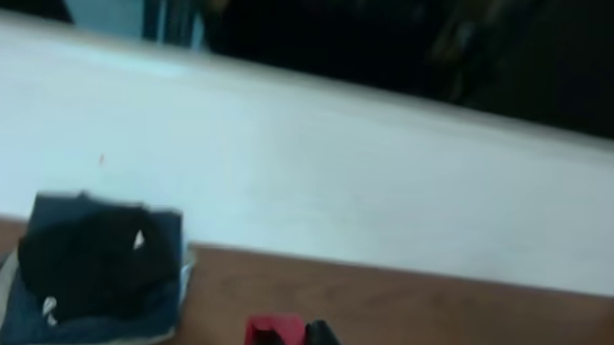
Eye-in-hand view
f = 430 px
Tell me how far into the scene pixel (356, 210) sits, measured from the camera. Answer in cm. About 85.4 cm
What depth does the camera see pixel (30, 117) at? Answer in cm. About 70.3 cm
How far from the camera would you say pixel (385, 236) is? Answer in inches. About 35.3 in
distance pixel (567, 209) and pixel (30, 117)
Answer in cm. About 104.3 cm
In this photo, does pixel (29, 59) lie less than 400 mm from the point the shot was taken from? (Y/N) N
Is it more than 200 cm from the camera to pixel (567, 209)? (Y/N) N
